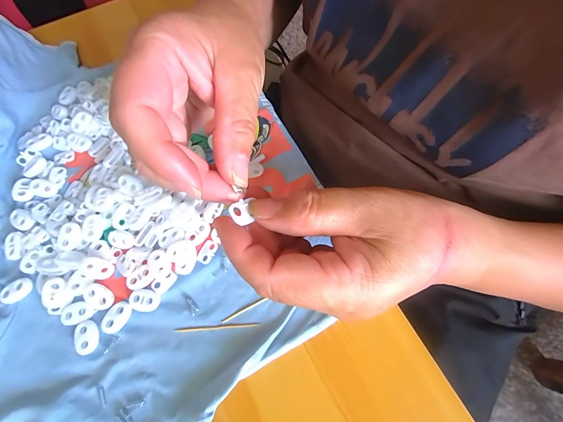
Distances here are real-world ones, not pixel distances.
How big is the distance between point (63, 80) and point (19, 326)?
0.797 feet

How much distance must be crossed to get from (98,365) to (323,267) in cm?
18.5

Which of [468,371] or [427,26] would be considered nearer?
[427,26]

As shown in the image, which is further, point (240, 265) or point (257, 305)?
point (257, 305)

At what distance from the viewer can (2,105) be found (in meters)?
0.26

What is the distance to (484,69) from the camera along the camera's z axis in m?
0.14

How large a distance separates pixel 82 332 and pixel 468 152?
11.14 inches

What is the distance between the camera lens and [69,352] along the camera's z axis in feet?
0.64

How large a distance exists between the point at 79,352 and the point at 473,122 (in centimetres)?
29.1

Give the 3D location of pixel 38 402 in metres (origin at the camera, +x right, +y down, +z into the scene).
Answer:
(-0.160, 0.126, 0.180)

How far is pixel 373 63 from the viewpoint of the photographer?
0.18 metres

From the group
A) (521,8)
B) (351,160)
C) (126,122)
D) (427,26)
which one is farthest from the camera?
(351,160)

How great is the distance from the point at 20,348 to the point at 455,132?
1.073 feet

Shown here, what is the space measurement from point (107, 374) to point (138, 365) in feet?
0.07

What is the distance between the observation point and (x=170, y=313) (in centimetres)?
20.2

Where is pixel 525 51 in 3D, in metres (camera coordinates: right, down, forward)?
(0.113, -0.074, 0.126)

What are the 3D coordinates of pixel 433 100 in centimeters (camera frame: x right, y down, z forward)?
(9.1, -6.6, 16.2)

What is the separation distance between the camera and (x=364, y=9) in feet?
0.58

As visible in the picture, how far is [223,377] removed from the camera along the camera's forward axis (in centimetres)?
17.7

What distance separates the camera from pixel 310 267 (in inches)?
4.45

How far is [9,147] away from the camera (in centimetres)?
25.9

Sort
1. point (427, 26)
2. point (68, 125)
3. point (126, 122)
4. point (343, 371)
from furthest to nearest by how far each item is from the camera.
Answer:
point (68, 125), point (343, 371), point (427, 26), point (126, 122)

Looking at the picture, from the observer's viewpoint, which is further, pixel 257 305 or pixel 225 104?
pixel 257 305
